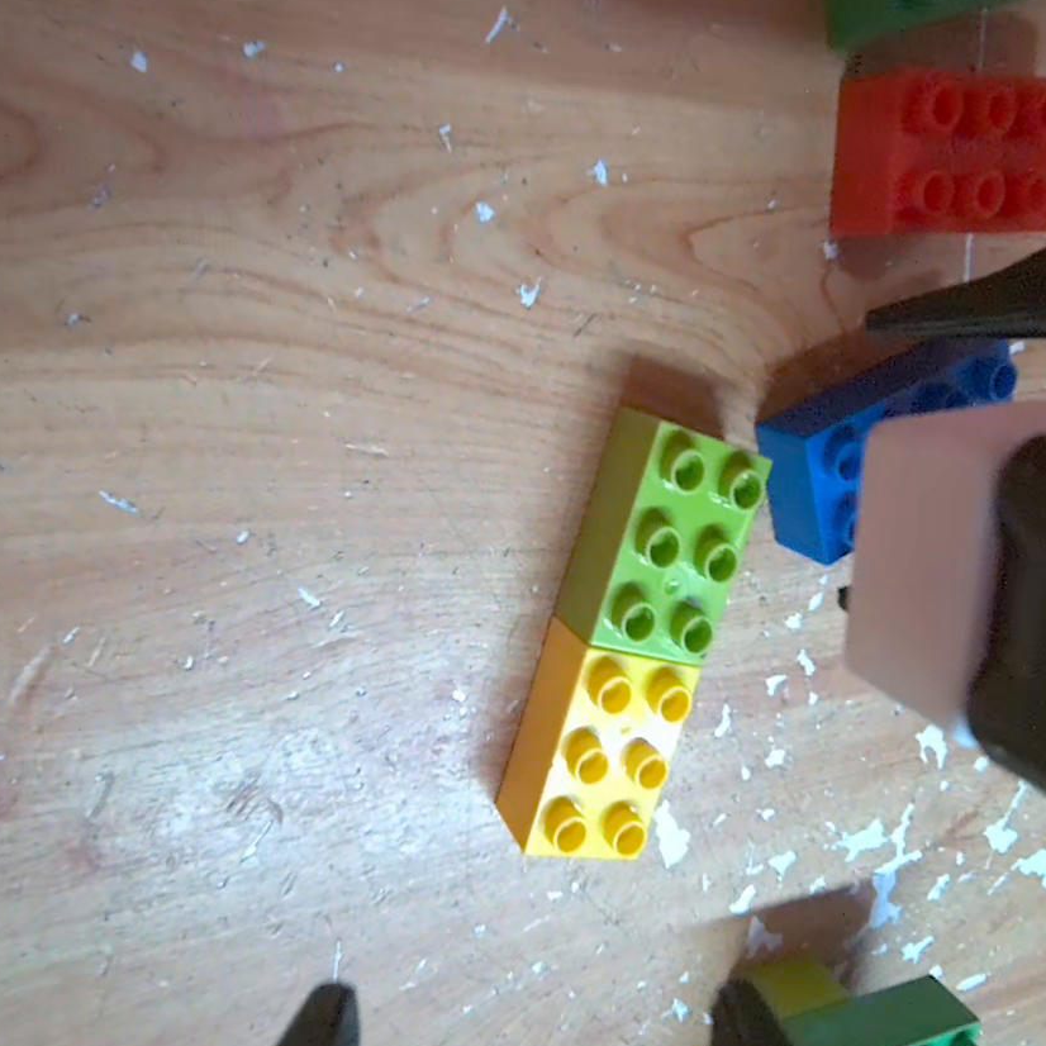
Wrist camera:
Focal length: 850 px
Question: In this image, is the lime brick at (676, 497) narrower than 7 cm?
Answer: Yes.

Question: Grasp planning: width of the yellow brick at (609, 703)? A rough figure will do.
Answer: Approximately 4 cm.

